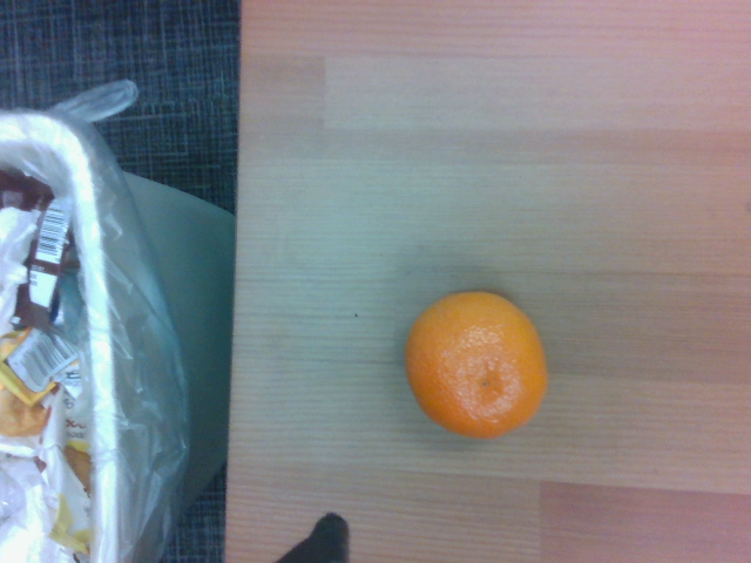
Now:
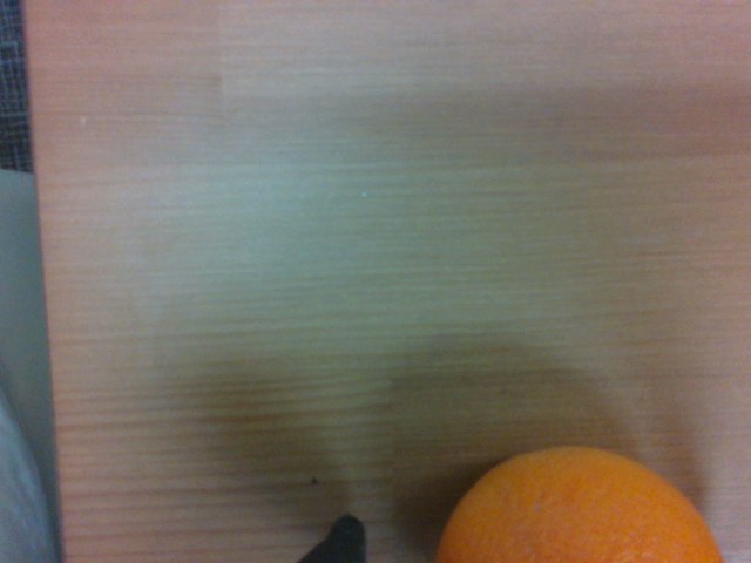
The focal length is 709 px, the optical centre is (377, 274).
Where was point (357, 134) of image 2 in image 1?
[385, 147]
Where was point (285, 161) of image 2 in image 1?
[351, 158]
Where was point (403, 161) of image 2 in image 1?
[406, 160]
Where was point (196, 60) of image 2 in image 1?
[313, 111]
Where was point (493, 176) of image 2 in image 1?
[448, 169]
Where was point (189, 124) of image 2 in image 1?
[308, 140]
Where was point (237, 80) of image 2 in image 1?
[331, 121]
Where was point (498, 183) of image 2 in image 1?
[450, 172]
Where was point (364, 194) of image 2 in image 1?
[386, 175]
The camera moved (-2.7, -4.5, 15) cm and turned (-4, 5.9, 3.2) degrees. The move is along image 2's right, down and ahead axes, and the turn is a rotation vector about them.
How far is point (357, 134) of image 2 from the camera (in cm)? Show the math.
Match in image 1: (385, 147)
Lens distortion: small
Corrected for the turn = (385, 147) rotated by (4, -5.9, -3.2) degrees = (303, 96)
Shift in x = 303 - 357 = -54 px
Pixels from centre = 303 - 377 = -74 px
Depth = (focal length * move right - pixels from centre * move ahead) / shift = (709 * (-2.7) - (-74) * 15) / (-54) = (-1914.3 - (-1110)) / (-54) = -804.3 / (-54) = 14.9 cm
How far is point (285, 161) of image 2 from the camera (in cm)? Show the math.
Match in image 1: (351, 158)
Lens distortion: small
Corrected for the turn = (351, 158) rotated by (4, -5.9, -3.2) degrees = (268, 109)
Shift in y = 109 - 161 = -52 px
Pixels from centre = 109 - 274 = -165 px
Depth = (focal length * move down - pixels from centre * move ahead) / shift = (709 * (-4.5) - (-165) * 15) / (-52) = (-3190.5 - (-2475)) / (-52) = -715.5 / (-52) = 13.8 cm
